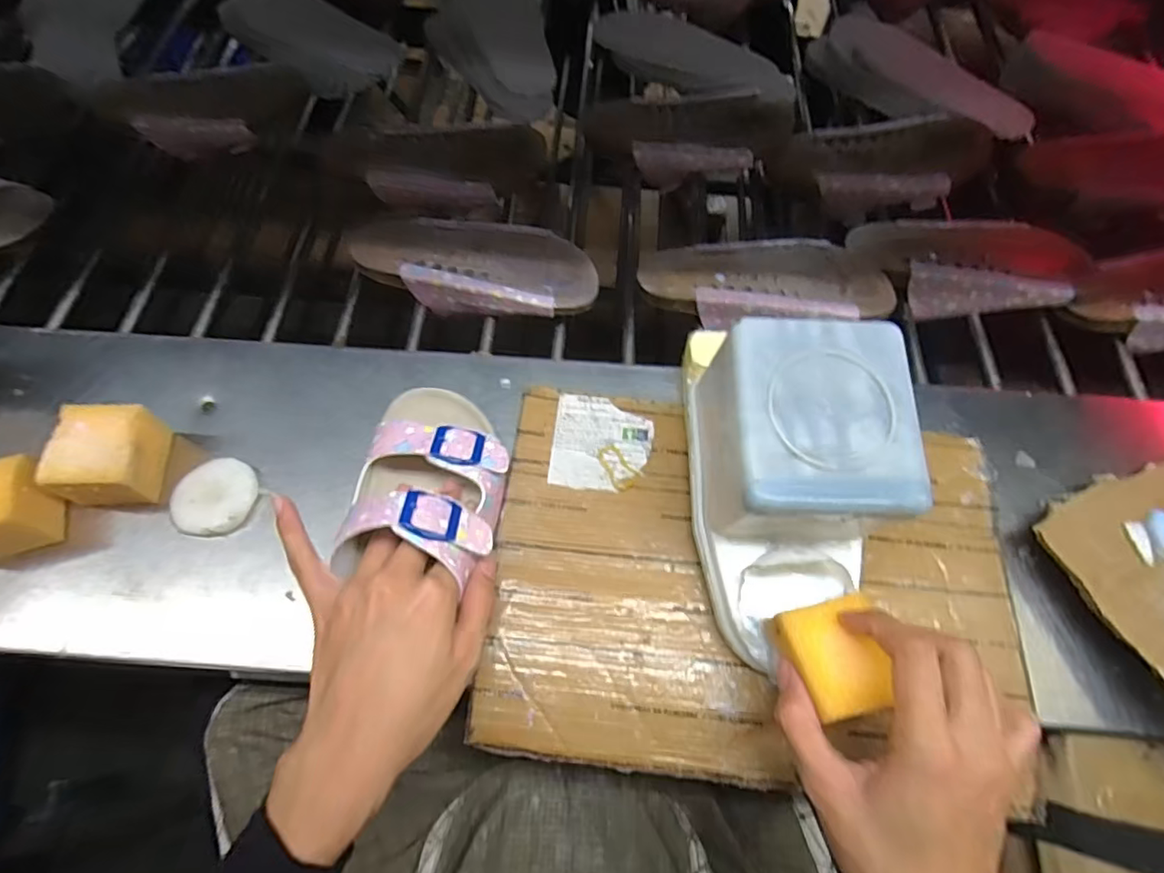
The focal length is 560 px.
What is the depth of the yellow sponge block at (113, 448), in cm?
37.6
